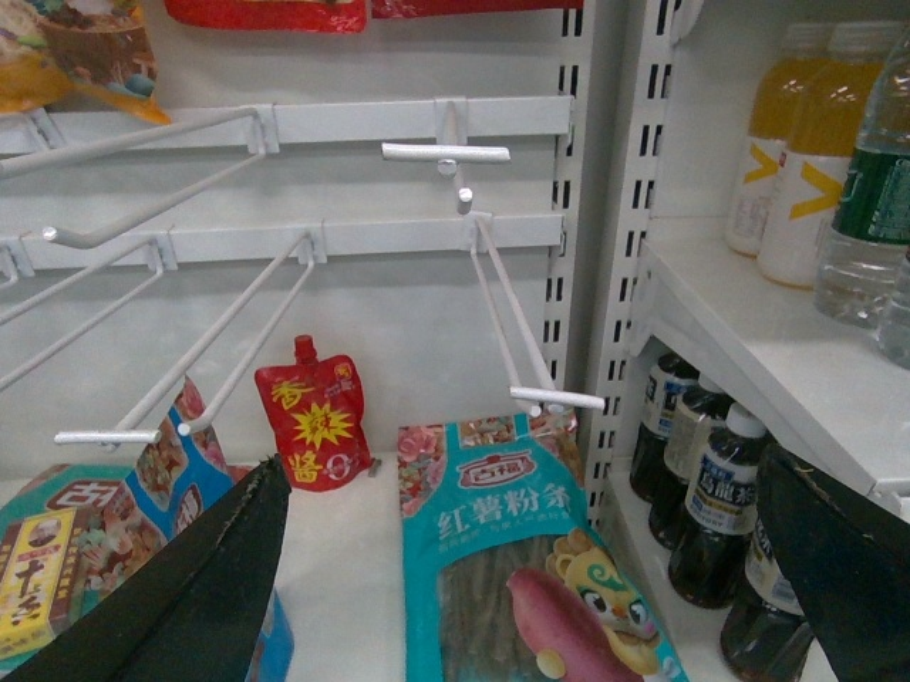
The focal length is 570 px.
sideways offset of the green label from fingertips (cm; use signs: + is left)	-24.7
measured fingertip distance to the teal noodle bag at pixel (516, 593) (cm)	36.5
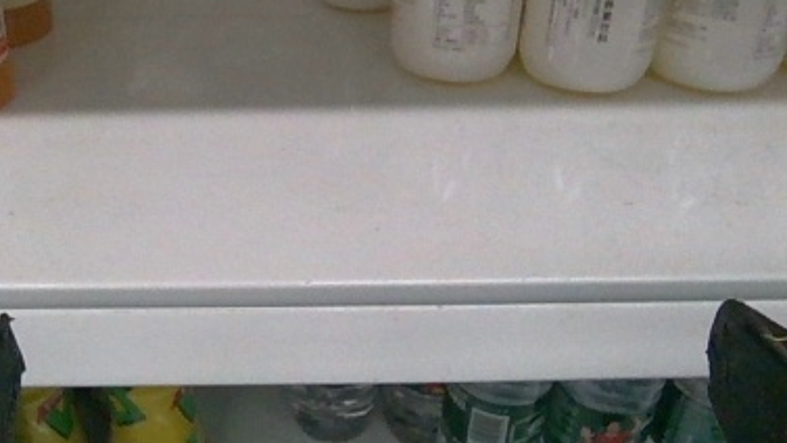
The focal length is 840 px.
sideways offset of the green label at pixel (495, 435) from fingertips (cm; use signs: + is left)	-12.0
